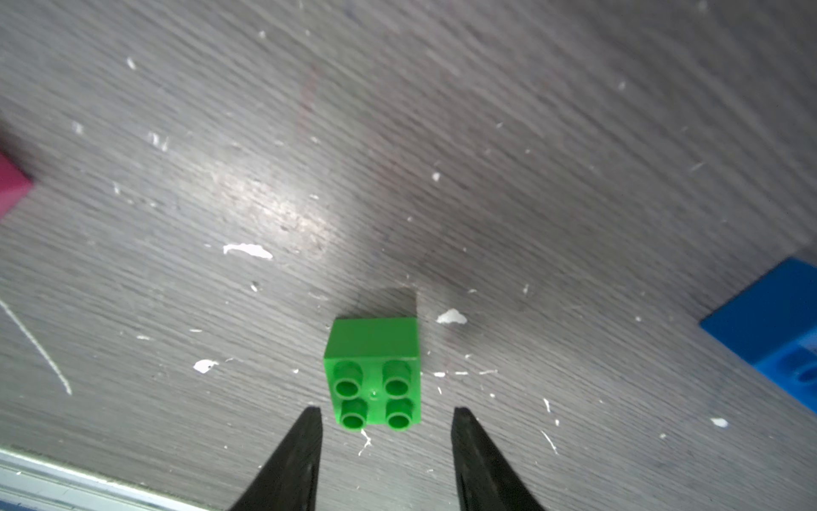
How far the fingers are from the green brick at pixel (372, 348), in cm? Something like 2.4 centimetres.
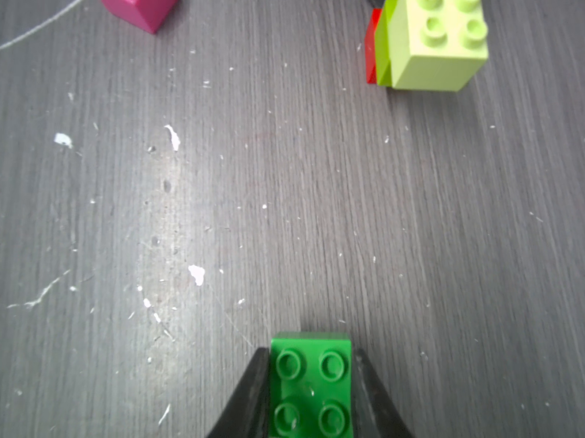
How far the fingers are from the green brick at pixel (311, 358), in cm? Something like 0.6 centimetres.
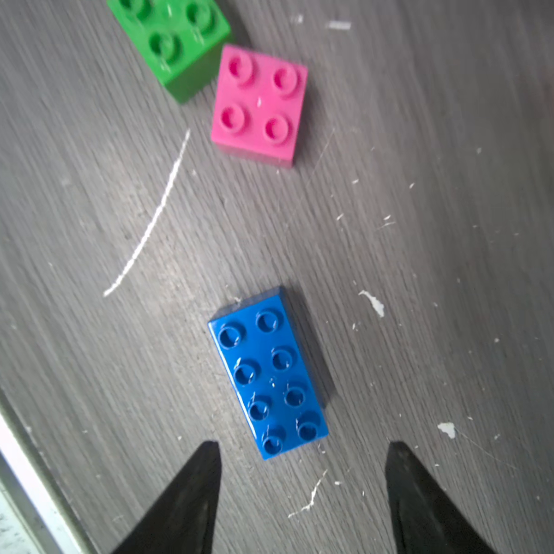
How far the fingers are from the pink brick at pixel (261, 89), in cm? Something like 11.8 centimetres.
